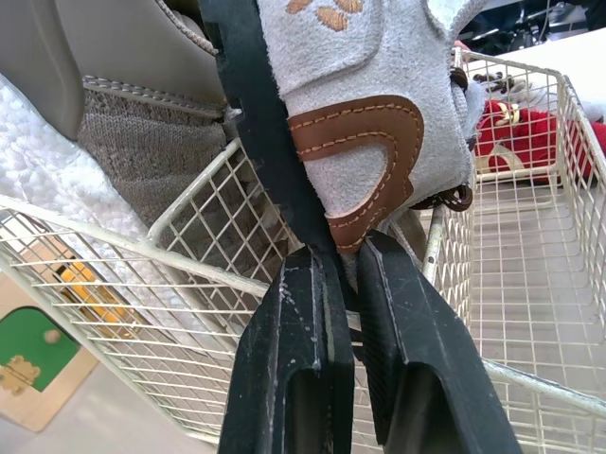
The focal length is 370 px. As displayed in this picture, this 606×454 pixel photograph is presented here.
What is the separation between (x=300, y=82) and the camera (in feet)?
0.249

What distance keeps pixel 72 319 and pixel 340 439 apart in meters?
0.171

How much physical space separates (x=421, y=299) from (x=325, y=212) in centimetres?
3.1

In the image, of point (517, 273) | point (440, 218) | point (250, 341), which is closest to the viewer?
point (250, 341)

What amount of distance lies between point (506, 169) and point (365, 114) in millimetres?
334

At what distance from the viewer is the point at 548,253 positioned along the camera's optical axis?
281 millimetres

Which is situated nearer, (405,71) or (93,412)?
(405,71)

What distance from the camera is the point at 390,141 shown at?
0.083 m

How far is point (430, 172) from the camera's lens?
0.092 m

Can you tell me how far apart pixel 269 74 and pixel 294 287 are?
0.045 meters

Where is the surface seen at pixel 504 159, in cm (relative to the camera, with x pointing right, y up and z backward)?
(19.0, 6.3, -35.5)

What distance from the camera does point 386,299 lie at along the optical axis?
69 mm

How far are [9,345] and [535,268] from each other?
1.338ft

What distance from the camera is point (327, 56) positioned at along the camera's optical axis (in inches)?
2.91

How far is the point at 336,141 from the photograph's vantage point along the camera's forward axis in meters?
0.080

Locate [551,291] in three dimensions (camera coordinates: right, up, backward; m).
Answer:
(0.170, -0.046, -0.255)

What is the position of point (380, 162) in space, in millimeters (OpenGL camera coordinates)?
(17, 14, -84)

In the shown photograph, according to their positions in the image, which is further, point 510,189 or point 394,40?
point 510,189

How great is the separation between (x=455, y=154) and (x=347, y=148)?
0.030 m

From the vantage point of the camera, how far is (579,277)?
25.6cm

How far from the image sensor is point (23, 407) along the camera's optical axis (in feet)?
1.003

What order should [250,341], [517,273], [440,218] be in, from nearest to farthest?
[250,341], [440,218], [517,273]

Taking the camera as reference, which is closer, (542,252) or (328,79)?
(328,79)
